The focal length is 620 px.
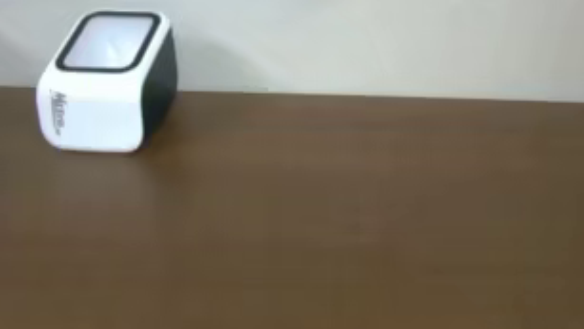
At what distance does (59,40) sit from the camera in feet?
2.141

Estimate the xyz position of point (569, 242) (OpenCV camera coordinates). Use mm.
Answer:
(187, 52, 396)

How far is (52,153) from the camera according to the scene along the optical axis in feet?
1.803

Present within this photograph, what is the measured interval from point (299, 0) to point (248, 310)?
335 mm

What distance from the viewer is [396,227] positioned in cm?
42.3

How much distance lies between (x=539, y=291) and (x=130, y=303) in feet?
0.796

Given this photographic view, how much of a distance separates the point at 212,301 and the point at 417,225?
15.0cm

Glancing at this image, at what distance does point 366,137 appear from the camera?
1.783 feet

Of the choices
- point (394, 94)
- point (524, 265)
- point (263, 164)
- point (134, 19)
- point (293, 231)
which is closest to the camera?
point (524, 265)

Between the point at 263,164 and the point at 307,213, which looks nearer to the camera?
the point at 307,213

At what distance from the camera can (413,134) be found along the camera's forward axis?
0.547m

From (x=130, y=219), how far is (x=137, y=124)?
0.333 feet

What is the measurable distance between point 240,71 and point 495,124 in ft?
0.848

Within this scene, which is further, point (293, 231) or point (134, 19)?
point (134, 19)

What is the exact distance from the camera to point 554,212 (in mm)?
428

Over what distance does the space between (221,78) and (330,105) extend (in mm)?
118

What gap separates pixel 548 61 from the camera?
57.9 cm

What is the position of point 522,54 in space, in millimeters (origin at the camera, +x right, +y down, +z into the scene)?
(225, -107, 580)

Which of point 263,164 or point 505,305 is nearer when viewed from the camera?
point 505,305

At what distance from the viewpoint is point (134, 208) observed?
46.5 centimetres

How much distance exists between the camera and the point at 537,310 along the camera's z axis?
342 millimetres

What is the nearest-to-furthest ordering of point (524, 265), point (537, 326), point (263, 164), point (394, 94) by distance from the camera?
point (537, 326), point (524, 265), point (263, 164), point (394, 94)

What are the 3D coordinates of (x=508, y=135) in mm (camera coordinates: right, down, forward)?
(195, -26, 535)
